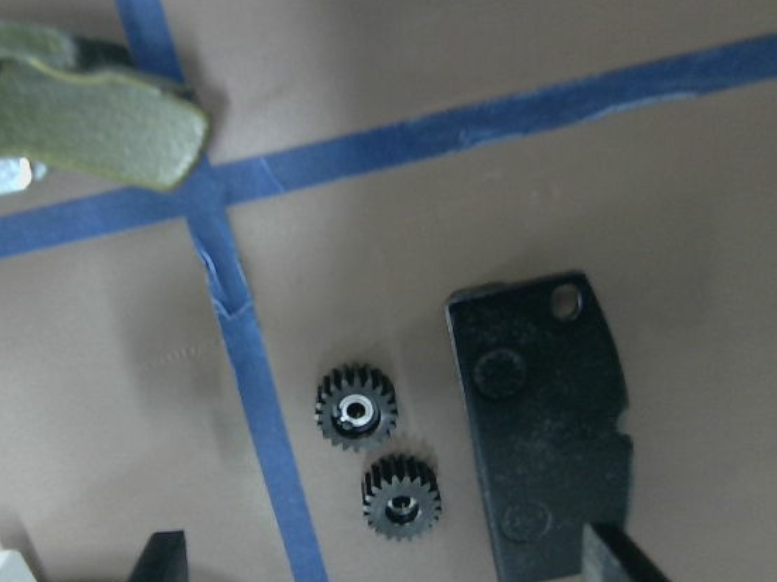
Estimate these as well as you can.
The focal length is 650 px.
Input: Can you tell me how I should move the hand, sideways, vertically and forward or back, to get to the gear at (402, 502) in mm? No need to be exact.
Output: 8 millimeters right / 0 millimeters up / 24 millimeters forward
